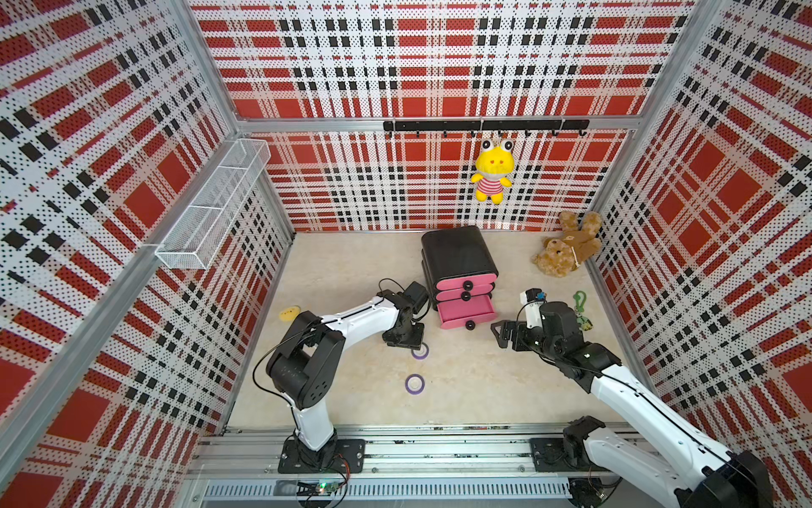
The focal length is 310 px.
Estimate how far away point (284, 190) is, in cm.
113.5
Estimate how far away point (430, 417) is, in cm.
81.2
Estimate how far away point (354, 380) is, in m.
0.879
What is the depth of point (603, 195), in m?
1.104
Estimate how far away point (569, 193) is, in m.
1.149
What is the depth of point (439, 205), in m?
1.216
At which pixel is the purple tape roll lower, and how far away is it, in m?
(415, 383), 0.866 m
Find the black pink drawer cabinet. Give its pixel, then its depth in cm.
(460, 268), 92.4 cm
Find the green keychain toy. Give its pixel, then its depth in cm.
(580, 295), 104.9 cm
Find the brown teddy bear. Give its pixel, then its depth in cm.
(558, 256), 104.5 cm
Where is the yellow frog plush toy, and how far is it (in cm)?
(494, 165), 93.6 cm
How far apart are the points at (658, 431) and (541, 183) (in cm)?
86.3
